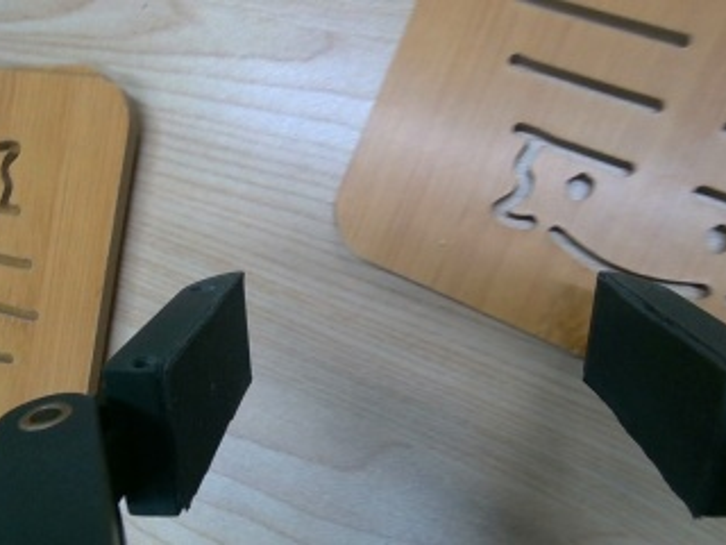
- which of pixel (x=112, y=341) and pixel (x=475, y=364) does the camera see from farther away
- pixel (x=112, y=341)
- Need the farther of pixel (x=677, y=380) and pixel (x=552, y=430) from the camera.
- pixel (x=552, y=430)
- Distance of pixel (x=686, y=44) from the lens? [cm]
- 10.8 centimeters
- Is pixel (x=291, y=350) nearer than 20 centimeters to the camera or not?
- yes
- Compute the depth of pixel (x=448, y=153) in camera coordinates. [cm]
- 12.4 centimeters
